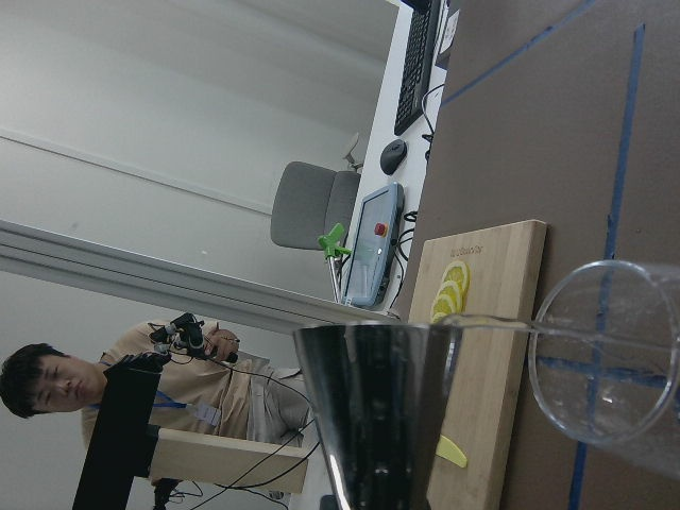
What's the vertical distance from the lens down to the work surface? 13.2 inches
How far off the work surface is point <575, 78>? 0.0 inches
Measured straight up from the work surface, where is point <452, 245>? 0.6 inches
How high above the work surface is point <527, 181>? 0.0 inches
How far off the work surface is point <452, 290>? 1.0 inches
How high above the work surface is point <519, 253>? 0.6 inches
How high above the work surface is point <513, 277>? 0.6 inches
